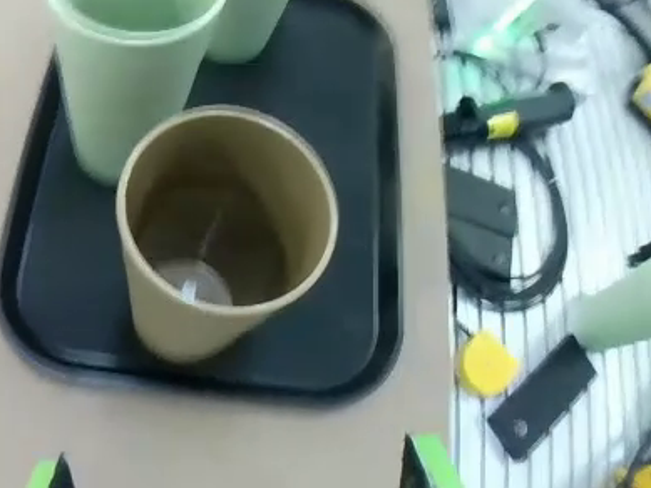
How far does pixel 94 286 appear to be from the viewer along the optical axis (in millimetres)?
351

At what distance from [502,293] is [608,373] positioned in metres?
0.182

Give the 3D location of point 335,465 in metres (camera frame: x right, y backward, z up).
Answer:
(0.008, -0.367, -0.140)

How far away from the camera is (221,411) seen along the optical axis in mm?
356

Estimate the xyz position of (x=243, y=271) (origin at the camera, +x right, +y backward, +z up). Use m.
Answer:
(-0.048, -0.352, -0.016)

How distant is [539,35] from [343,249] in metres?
0.525

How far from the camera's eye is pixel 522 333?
2.069 feet

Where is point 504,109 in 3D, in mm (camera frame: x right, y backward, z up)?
(210, -675, 156)

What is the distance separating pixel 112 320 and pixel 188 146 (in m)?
0.146

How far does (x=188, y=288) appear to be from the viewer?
366 millimetres

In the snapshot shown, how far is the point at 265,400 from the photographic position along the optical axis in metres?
0.363

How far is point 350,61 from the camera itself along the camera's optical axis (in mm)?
481

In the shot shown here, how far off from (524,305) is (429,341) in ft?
0.848

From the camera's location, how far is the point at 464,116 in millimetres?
658

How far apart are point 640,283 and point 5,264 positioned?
22.23 inches

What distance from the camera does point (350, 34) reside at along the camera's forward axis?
490 millimetres

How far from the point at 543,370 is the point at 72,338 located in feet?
1.551

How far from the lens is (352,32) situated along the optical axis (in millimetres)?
491

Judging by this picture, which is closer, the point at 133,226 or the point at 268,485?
the point at 133,226

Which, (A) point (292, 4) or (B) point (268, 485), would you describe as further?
(A) point (292, 4)

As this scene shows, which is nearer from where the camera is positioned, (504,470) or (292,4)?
(292,4)

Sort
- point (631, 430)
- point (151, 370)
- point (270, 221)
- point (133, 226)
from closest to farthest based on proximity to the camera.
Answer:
point (133, 226) → point (270, 221) → point (151, 370) → point (631, 430)

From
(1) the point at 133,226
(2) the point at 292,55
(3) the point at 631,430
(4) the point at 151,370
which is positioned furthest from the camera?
(3) the point at 631,430
